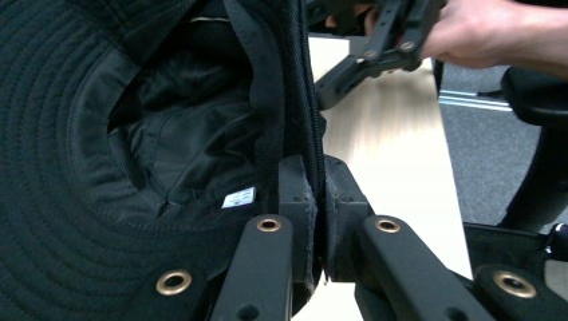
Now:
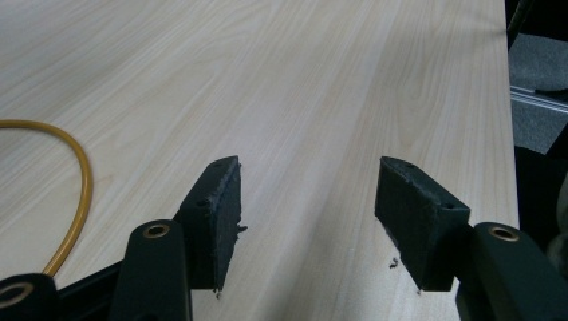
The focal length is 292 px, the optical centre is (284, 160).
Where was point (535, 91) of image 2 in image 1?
[477, 94]
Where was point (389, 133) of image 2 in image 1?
out of view
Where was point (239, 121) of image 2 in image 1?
out of view
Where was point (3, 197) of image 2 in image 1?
out of view
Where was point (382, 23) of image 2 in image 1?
hidden
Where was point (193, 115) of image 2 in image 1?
out of view
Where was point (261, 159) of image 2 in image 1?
out of view
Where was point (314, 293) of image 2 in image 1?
out of view
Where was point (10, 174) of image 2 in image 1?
out of view
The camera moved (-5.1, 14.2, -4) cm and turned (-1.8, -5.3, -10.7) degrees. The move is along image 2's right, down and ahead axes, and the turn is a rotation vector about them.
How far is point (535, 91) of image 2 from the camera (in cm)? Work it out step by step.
In image 1: (477, 94)
Lens distortion: small
Corrected for the turn = (477, 94) rotated by (1.8, 5.3, 10.7) degrees = (531, 122)
Disparity in y = 122 - 91 = 31 px
Pixels from centre = 122 - 160 = -38 px
Depth = (focal length * move down - pixels from centre * move ahead) / disparity = (292 * 14.2 - (-38) * (-4)) / 31 = (4146.4 - 152) / 31 = 3994.4 / 31 = 128.9 cm
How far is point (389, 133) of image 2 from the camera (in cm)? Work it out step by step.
In image 1: out of view, so can't triangulate
Depth ≈ 20.7 cm
